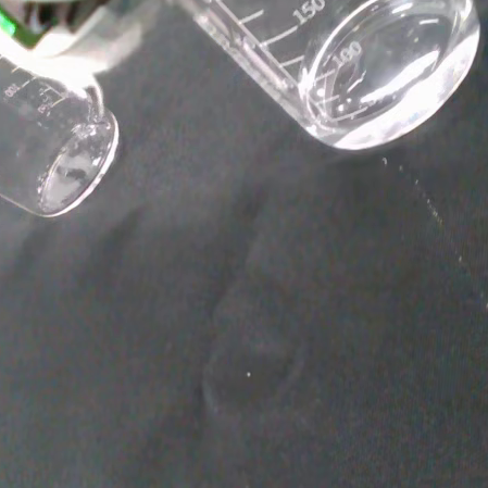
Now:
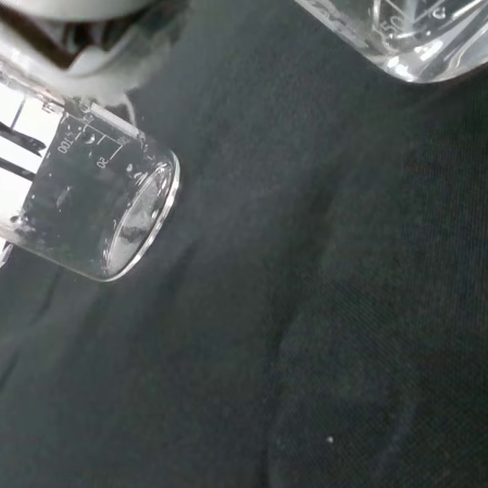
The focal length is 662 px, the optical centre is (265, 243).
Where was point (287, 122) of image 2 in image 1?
[224, 131]
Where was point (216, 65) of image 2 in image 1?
[155, 42]
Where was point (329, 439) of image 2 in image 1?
[248, 374]
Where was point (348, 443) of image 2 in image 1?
[260, 378]
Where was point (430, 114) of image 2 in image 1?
[333, 173]
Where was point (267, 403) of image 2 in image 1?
[203, 346]
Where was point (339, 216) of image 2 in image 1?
[263, 226]
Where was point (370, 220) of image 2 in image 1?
[285, 236]
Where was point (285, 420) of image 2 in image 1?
[216, 358]
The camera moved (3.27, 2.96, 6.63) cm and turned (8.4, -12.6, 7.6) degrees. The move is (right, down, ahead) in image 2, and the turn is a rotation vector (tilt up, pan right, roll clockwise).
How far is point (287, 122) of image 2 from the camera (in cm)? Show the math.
Same point in image 1: (224, 131)
Lens distortion: small
With the camera's turn undone = (224, 131) rotated by (-8.4, 12.6, -7.6) degrees = (362, 225)
Shift in y = 225 - 122 = 103 px
Pixels from centre = 225 - 243 = -18 px
Depth = (focal length * move down - pixels from centre * move ahead) / shift = (662 * 2.96 - (-18) * 6.63) / 103 = (1959.52 - (-119.34)) / 103 = 2078.86 / 103 = 20.2 cm
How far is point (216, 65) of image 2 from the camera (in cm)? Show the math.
Same point in image 1: (155, 42)
Lens distortion: small
With the camera's turn undone = (155, 42) rotated by (-8.4, 12.6, -7.6) degrees = (284, 152)
Shift in y = 152 - 65 = 87 px
Pixels from centre = 152 - 243 = -91 px
Depth = (focal length * move down - pixels from centre * move ahead) / shift = (662 * 2.96 - (-91) * 6.63) / 87 = (1959.52 - (-603.33)) / 87 = 2562.85 / 87 = 29.5 cm
